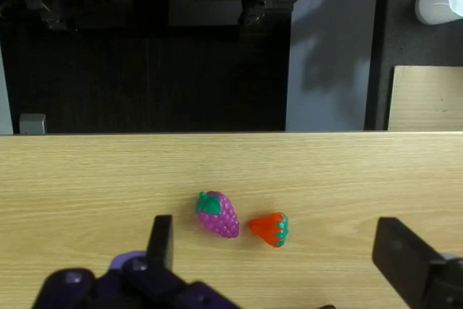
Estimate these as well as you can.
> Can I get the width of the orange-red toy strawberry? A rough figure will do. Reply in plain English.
Edge to edge, the orange-red toy strawberry spans 5 cm.
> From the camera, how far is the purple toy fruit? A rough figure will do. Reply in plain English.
In this image, the depth of the purple toy fruit is roughly 46 cm.
